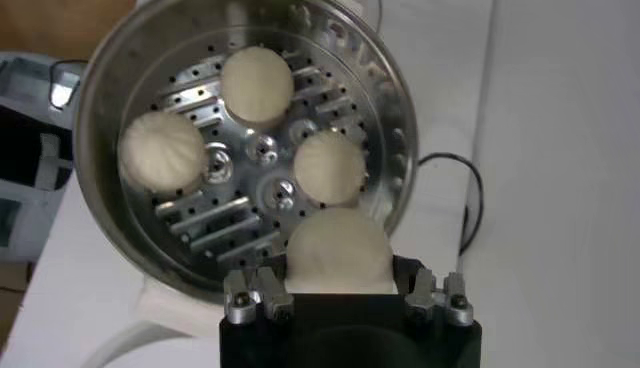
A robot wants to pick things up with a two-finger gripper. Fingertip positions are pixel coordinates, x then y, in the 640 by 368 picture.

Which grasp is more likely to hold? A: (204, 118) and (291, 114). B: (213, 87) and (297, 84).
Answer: B

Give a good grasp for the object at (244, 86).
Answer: [[213, 88], [299, 92]]

